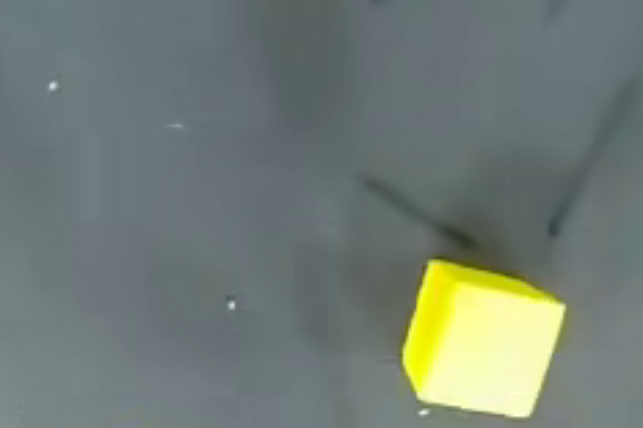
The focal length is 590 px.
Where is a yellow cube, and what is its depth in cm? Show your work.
Pixel: (481, 341)
Edge pixels: (464, 406), (498, 278)
Apparent size = √((498 − 464)² + (406 − 278)²) = 132 px
True size ≈ 3.1 cm
Depth = focal length × true size / apparent size = 590 × 3.1 / 132 = 13.9 cm
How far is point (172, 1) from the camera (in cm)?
14.5
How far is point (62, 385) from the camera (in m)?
0.15
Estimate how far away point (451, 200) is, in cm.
15.9
